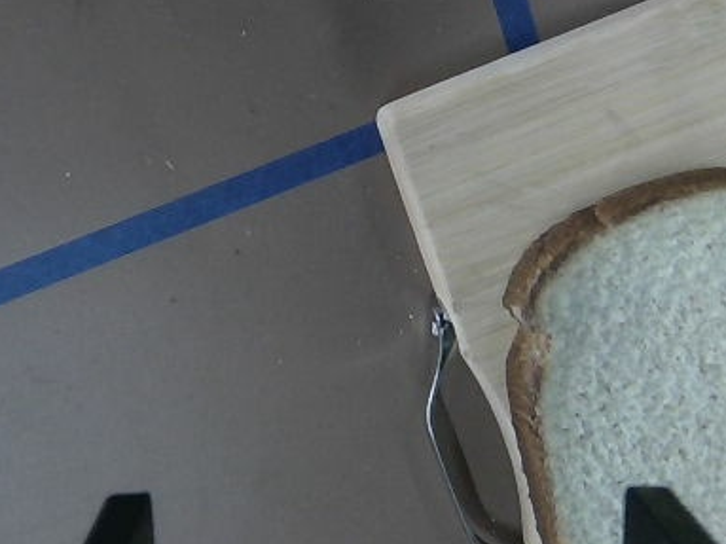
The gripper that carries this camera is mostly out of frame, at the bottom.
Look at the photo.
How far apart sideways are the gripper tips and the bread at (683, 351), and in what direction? Maybe 96 millimetres right.
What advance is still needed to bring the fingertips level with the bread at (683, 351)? 102 millimetres in the pointing direction.
